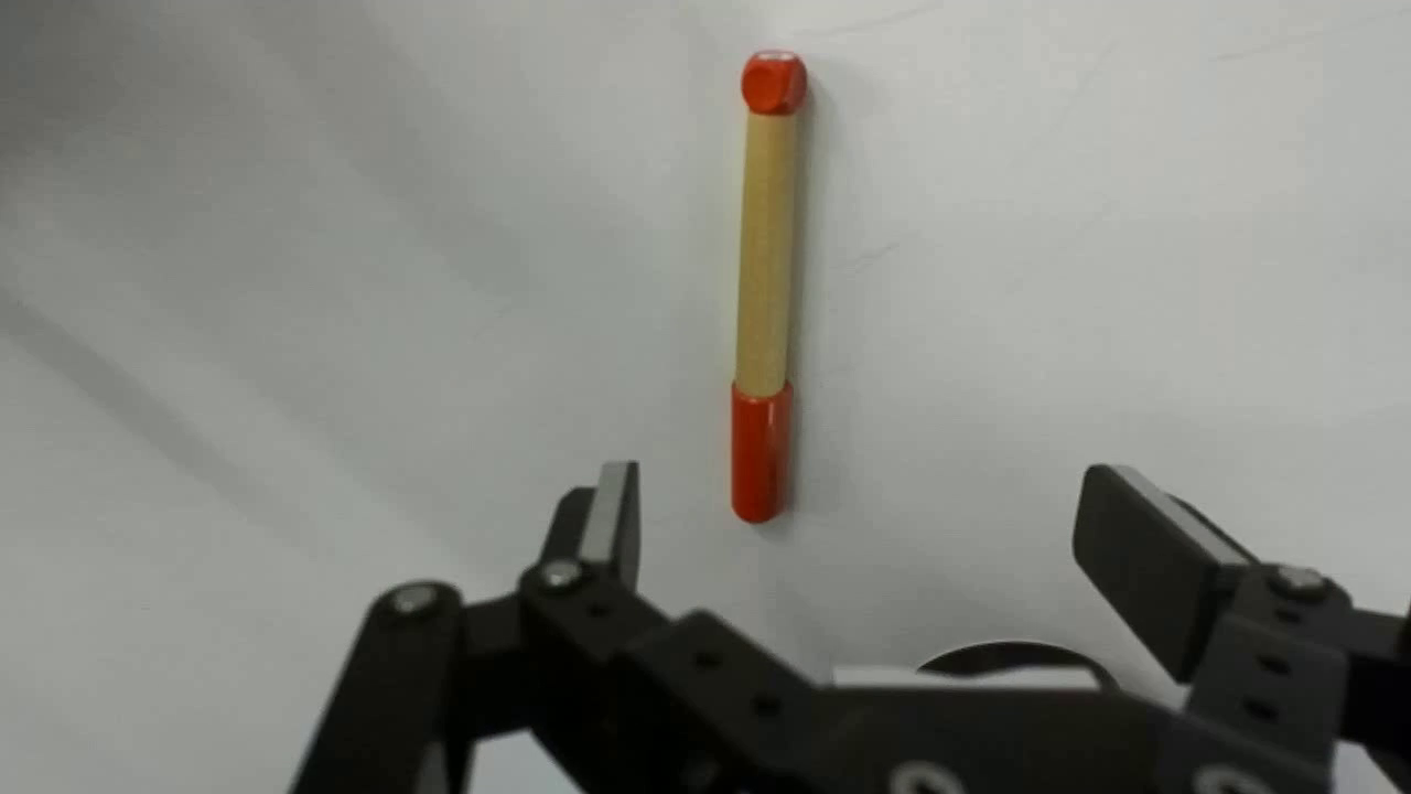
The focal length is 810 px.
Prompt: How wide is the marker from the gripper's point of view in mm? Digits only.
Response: 14

